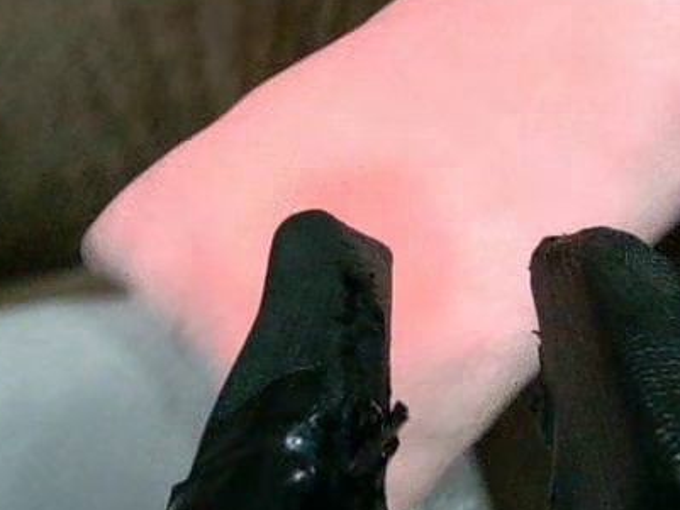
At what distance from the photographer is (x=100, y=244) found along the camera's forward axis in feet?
1.401

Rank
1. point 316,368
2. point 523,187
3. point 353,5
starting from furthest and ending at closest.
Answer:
point 353,5, point 523,187, point 316,368

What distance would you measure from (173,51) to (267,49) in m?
0.085

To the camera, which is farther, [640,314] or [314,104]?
[314,104]

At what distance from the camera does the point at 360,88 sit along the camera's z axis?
40.5cm

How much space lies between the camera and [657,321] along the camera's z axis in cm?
6.8

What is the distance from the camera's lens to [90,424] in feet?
1.197

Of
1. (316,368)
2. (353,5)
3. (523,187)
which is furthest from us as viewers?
(353,5)

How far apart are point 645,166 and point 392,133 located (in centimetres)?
13.8

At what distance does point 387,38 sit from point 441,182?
13.8cm

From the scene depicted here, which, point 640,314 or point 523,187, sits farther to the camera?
point 523,187

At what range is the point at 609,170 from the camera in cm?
35.0

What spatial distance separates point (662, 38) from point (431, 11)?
0.487 ft

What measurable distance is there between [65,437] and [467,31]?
31.5cm

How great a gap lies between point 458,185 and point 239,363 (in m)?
0.288

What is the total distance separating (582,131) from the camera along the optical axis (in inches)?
14.03

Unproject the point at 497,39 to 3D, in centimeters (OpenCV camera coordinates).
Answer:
(9.5, -13.0, 40.0)

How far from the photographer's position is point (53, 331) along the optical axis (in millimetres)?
413

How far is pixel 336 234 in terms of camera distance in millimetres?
88

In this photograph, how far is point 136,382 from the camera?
15.09 inches

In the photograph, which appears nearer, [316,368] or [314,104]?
[316,368]

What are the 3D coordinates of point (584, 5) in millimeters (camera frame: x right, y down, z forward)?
(149, -152, 398)

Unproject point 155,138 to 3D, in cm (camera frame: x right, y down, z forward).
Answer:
(-17.2, -11.0, 65.8)
